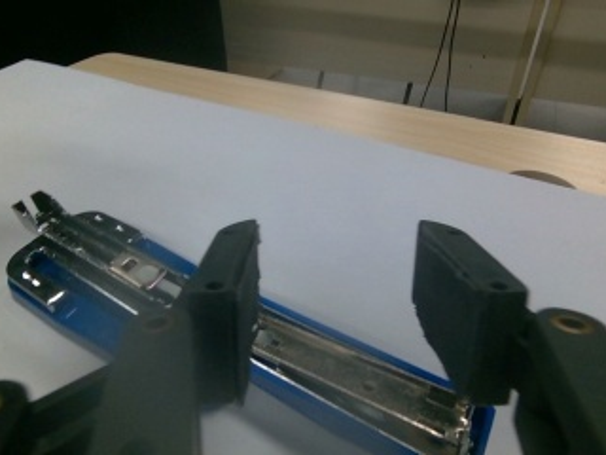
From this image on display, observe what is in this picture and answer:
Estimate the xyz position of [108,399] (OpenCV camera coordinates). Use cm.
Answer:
(-2.7, 2.4, 5.6)

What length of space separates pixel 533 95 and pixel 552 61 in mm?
104

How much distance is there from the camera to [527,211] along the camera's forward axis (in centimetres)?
22.0

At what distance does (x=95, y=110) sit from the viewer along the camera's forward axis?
0.355 m

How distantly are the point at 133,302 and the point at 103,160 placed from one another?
0.170 meters

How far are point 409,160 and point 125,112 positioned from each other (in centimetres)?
24.1

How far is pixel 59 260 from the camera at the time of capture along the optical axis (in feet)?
0.601

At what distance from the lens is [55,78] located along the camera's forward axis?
42.2cm

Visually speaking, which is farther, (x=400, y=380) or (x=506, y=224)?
(x=506, y=224)

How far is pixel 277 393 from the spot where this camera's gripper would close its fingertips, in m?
0.053

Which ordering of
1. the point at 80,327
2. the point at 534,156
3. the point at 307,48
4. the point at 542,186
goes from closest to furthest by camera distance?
the point at 80,327 → the point at 542,186 → the point at 534,156 → the point at 307,48

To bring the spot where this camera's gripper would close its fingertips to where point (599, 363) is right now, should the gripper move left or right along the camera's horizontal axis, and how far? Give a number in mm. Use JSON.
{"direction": "right", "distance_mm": 31}

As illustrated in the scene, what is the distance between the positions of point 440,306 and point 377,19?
1.376 meters

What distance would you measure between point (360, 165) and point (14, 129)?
291 millimetres

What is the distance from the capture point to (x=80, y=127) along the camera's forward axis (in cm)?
33.3

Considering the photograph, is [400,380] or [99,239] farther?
[99,239]

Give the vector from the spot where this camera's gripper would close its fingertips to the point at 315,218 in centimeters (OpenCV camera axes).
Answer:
(-0.1, -1.1, 11.6)

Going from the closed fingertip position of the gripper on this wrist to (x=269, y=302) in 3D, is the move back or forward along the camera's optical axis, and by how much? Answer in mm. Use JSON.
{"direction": "forward", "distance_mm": 33}

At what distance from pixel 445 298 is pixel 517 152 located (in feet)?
0.884

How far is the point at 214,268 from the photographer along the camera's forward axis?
0.082 m

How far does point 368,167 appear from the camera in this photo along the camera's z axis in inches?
10.28

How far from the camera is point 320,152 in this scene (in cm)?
27.9

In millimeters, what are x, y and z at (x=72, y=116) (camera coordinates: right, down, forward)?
(-197, -95, 350)

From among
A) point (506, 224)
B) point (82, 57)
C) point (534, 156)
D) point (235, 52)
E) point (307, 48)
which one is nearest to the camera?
point (506, 224)

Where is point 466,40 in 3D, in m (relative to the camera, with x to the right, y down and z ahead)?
(0.480, -0.547, 1.201)

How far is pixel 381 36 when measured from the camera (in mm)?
1294

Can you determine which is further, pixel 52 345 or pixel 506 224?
pixel 506 224
